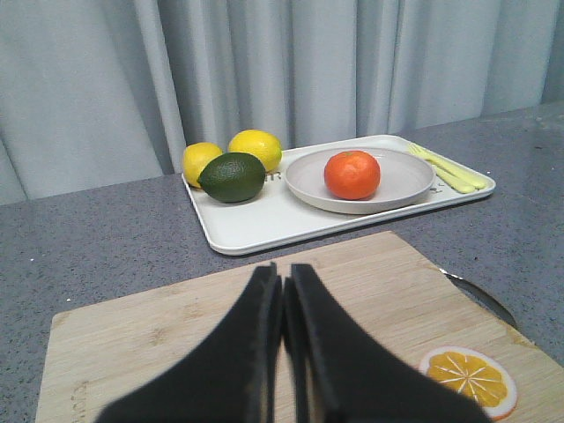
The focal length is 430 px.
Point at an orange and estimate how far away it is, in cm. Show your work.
Pixel: (351, 172)
Endpoints: (324, 174), (380, 174)
Size in pixels = 380 - 324 = 56 px
Physical size: about 6.7 cm
Distance = focal length * physical size / size in pixels = 430 * 6.7 / 56 = 51.4 cm
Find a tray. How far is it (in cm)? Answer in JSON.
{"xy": [275, 219], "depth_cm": 52.0}
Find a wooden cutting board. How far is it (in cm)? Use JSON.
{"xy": [112, 345], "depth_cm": 32.5}
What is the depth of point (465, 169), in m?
0.610
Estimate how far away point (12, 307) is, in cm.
40.0
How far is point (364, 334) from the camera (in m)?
0.078
